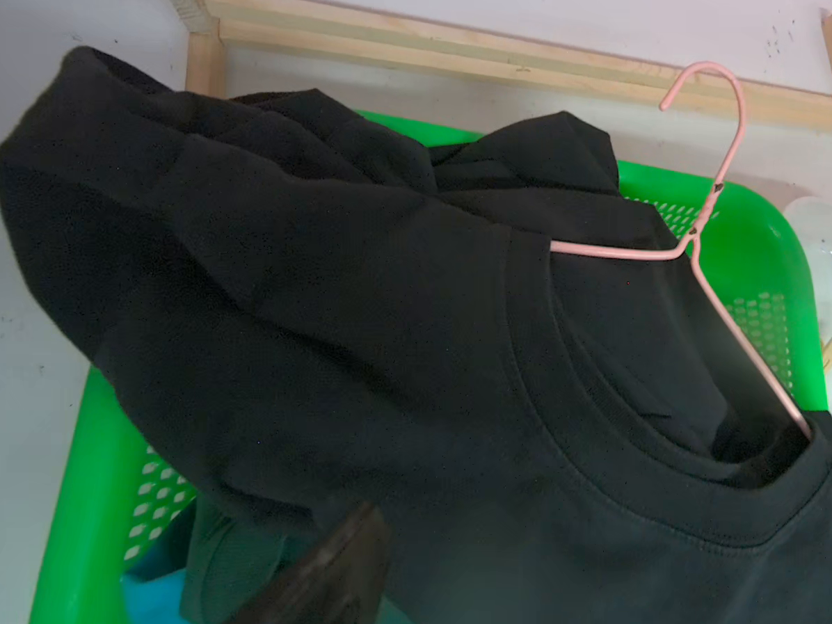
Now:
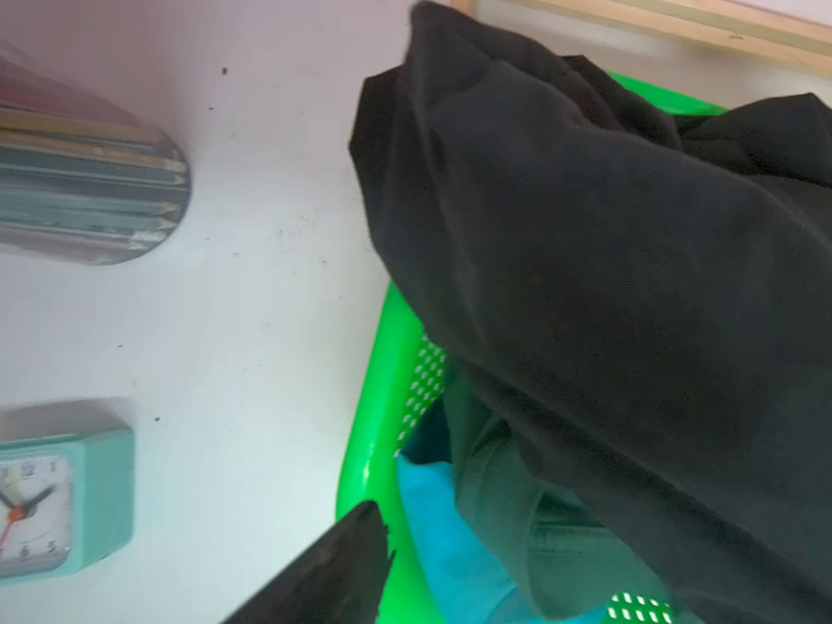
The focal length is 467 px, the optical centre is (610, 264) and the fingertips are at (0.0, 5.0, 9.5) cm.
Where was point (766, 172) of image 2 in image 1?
[532, 185]
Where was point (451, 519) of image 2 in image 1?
out of view
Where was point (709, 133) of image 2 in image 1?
[470, 157]
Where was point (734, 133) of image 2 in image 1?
[495, 154]
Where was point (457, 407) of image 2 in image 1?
[204, 505]
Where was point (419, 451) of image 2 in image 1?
[153, 566]
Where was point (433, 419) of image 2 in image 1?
[181, 525]
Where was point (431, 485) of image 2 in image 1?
[171, 599]
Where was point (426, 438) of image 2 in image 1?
[166, 549]
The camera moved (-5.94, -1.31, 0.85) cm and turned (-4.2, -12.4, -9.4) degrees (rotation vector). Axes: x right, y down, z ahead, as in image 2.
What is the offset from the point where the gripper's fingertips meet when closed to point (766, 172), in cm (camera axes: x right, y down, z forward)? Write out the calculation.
Match in image 1: (532, 185)
Lens distortion: small
Without the rotation = (532, 185) rotated by (4.2, 12.4, 9.4) degrees = (650, 147)
Parallax in x = 650 - 766 = -116 px
Pixels from centre = 650 - 610 = 40 px
Depth = (focal length × move right - pixels from centre × move ahead) / parallax = (467 × (-5.94) - 40 × 0.85) / (-116) = (-2773.98 - 34) / (-116) = -2807.98 / (-116) = 24.2 cm
Right of the camera ≈ 8.1 cm
Down from the camera ≈ -4.5 cm
Offset = (right, down, depth) - fingertips = (8.1, -4.5, 24.2) - (0.0, 5.0, 9.5) = (8.1, -9.5, 14.7) cm
Between the fingers? no
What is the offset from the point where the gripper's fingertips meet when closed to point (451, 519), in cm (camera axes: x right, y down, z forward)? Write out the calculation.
Match in image 1: out of view, so can't triangulate
Depth by eye ≈ 20.5 cm
Right of the camera ≈ -7.0 cm
Down from the camera ≈ 10.5 cm
Offset = (right, down, depth) - fingertips = (-7.0, 10.5, 20.5) - (0.0, 5.0, 9.5) = (-7.0, 5.5, 11.0) cm
Between the fingers? no
